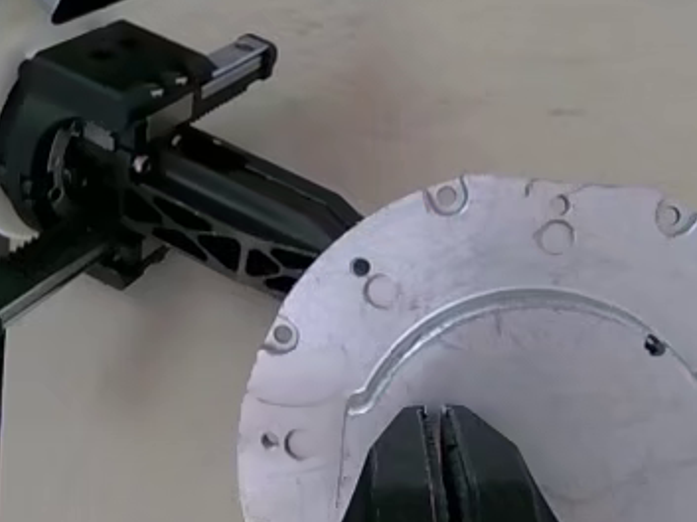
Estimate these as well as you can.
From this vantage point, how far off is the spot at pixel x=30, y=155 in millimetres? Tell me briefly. Somewhere near 178 millimeters.
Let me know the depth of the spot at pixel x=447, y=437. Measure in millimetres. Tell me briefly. About 95 millimeters.
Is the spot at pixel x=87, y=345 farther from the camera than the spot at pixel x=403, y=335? Yes.
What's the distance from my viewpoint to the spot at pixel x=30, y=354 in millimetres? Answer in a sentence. The camera is 217 millimeters from the spot at pixel x=30, y=354.
